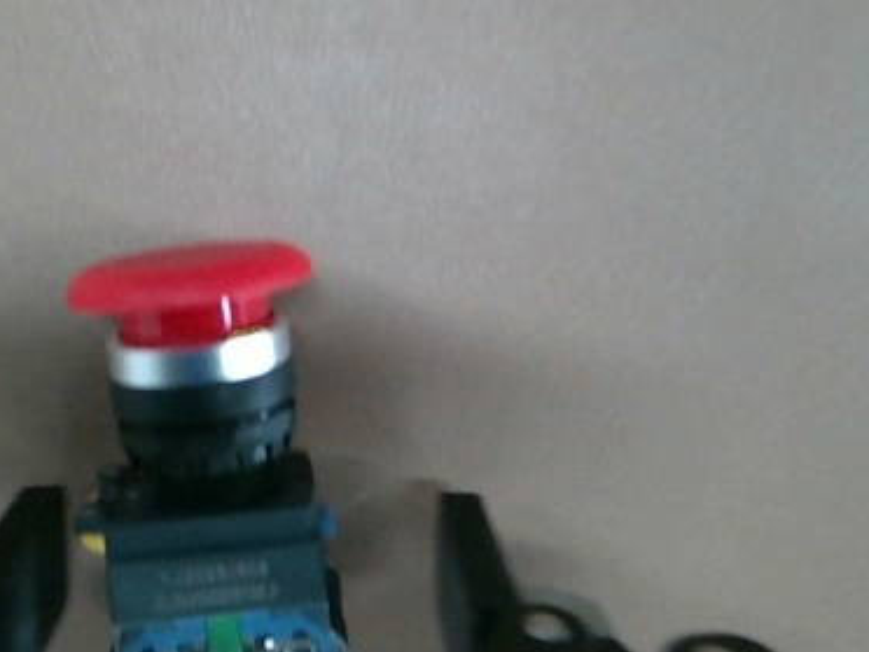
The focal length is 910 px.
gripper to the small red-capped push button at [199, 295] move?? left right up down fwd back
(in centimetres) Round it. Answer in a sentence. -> Shift 1 cm to the left, 5 cm up and 2 cm back.
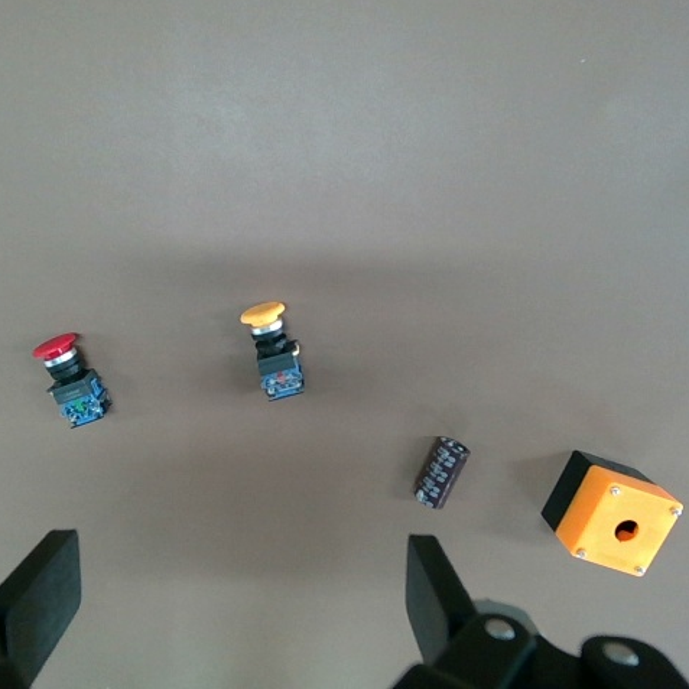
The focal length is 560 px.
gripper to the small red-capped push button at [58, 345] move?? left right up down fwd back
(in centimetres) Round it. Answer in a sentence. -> Shift 18 cm to the left, 2 cm up and 32 cm forward.
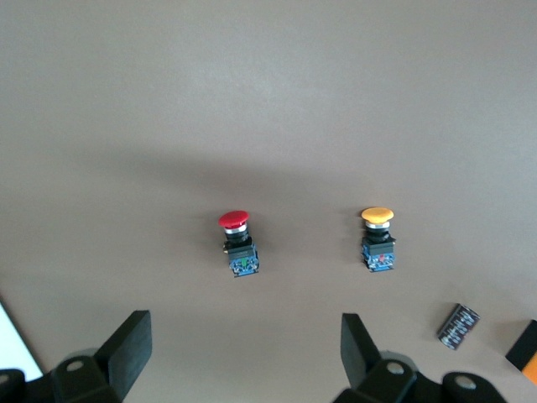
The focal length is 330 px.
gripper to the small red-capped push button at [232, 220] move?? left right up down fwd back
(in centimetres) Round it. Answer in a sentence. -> Shift 3 cm to the left, 1 cm up and 24 cm forward.
